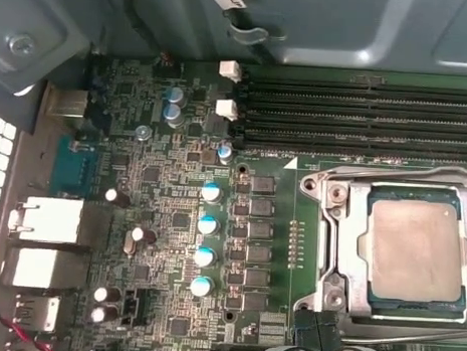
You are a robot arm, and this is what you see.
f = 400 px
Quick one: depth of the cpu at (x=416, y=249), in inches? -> 6.8 inches
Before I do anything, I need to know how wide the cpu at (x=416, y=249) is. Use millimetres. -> 41 millimetres
